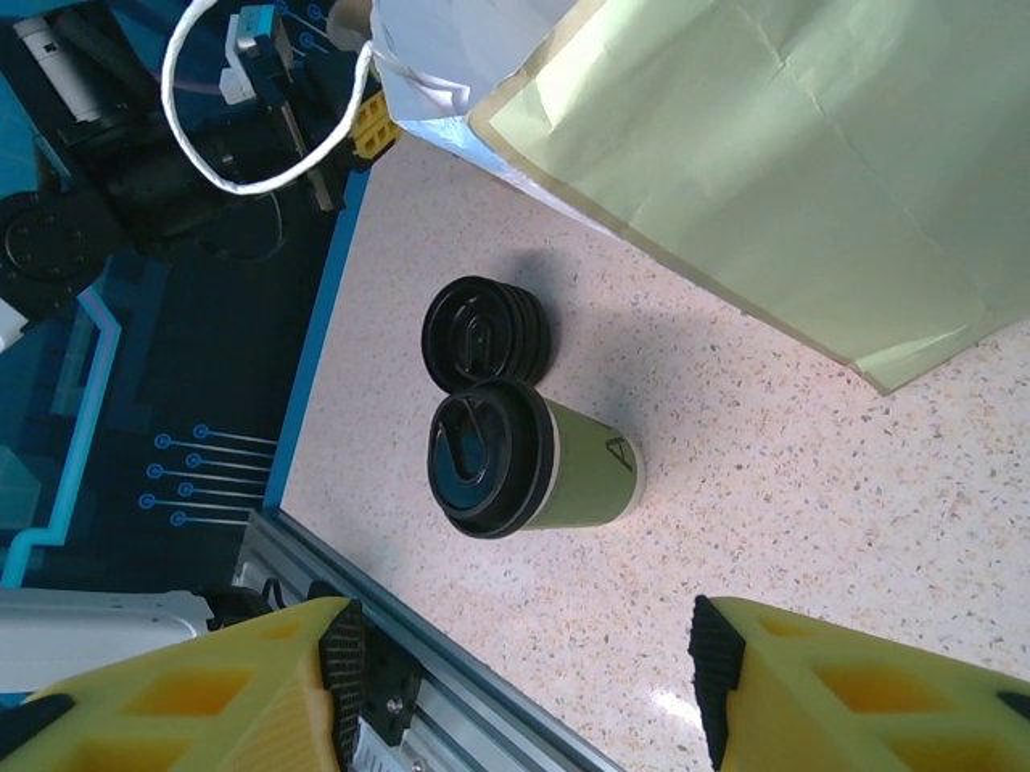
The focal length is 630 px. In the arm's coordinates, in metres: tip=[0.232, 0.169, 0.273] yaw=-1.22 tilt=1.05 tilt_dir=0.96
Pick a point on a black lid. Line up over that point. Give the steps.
Black lid: pixel (491, 441)
Going straight down, the gripper lands at: (957, 611)
Gap right in the picture ≈ -0.164 m
Gap up in the picture ≈ 0.085 m
Picture right, in the arm's axes = (cos(yaw), sin(yaw)) = (cos(-1.22), sin(-1.22)) = (0.344, -0.939)
Picture up, in the arm's axes = (-sin(yaw), cos(yaw)) = (0.939, 0.344)
Move = gap right × picture right + gap up × picture up = -0.164 × (0.344, -0.939) + 0.085 × (0.939, 0.344) = (0.023, 0.183) m
Goal = tip + move = (0.232, 0.169) + (0.023, 0.183) = (0.255, 0.352) m
Length of the move = √(0.023² + 0.183²) = 0.184 m
Lined up before moving (within 0.02 m)? 0.184 ≥ 0.02, so no
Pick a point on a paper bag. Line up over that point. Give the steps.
Paper bag: pixel (816, 156)
Going straight down, the gripper lands at: (957, 611)
Gap right in the picture ≈ 0.031 m, ignoring height (the point only appears left of the landing spot because of the viewpoint)
Gap up in the picture ≈ 0.111 m
Picture right, in the arm's axes = (cos(yaw), sin(yaw)) = (cos(-1.22), sin(-1.22)) = (0.344, -0.939)
Picture up, in the arm's axes = (-sin(yaw), cos(yaw)) = (0.939, 0.344)
Move = gap right × picture right + gap up × picture up = 0.031 × (0.344, -0.939) + 0.111 × (0.939, 0.344) = (0.115, 0.009) m
Goal = tip + move = (0.232, 0.169) + (0.115, 0.009) = (0.347, 0.178) m
Length of the move = √(0.115² + 0.009²) = 0.115 m
Lined up before moving (within 0.02 m)? 0.115 ≥ 0.02, so no
